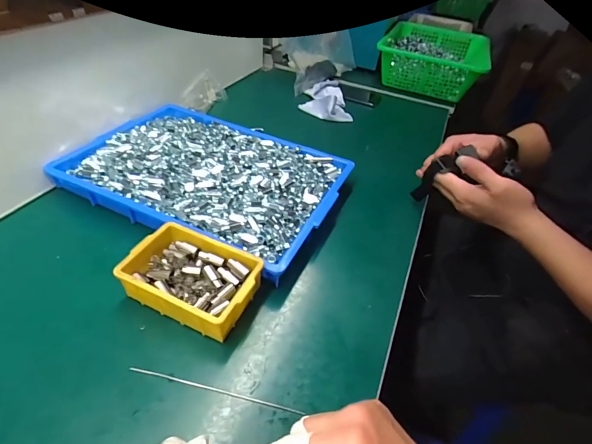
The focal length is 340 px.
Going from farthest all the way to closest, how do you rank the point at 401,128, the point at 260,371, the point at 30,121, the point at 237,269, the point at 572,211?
the point at 401,128, the point at 572,211, the point at 30,121, the point at 237,269, the point at 260,371

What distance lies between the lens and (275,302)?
44.2 centimetres

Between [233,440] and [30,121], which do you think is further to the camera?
[30,121]

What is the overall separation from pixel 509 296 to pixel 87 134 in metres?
0.756

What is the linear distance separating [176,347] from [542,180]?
2.397 feet

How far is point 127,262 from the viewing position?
0.396 metres

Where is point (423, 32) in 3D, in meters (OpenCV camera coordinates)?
(0.434, -0.646, 1.149)

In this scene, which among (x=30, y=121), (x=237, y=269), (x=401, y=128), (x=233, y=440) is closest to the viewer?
(x=233, y=440)

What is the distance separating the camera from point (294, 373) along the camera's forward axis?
1.232 feet

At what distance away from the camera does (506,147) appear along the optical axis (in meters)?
0.608

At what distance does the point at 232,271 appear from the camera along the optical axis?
0.422 m

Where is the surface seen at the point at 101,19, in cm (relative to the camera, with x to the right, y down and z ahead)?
(-30.9, -32.3, 53.7)

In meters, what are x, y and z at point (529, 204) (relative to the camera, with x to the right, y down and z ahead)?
(0.295, -0.022, 0.425)

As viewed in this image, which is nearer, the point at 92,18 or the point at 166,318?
the point at 166,318

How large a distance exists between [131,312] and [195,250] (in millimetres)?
104

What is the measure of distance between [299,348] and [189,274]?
16.1 centimetres

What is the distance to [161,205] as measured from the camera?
19.28 inches

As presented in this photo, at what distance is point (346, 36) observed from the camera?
0.976 meters

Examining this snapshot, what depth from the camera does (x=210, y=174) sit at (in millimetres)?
532

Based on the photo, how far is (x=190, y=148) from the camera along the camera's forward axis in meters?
0.572

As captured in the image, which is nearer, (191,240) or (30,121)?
(191,240)

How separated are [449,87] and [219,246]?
82.9 cm

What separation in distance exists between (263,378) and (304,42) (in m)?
0.988
